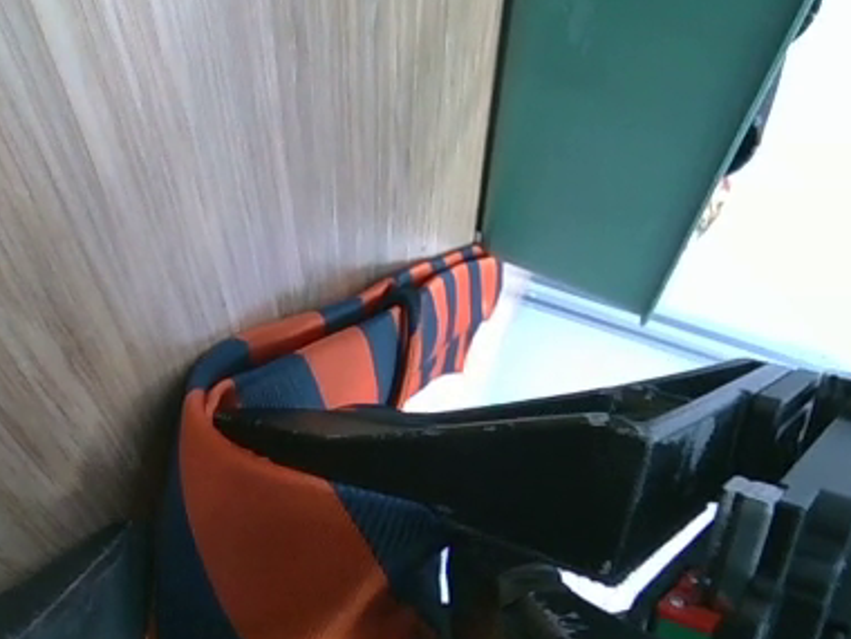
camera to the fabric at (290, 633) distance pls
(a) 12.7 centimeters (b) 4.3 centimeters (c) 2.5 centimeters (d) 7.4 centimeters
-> a
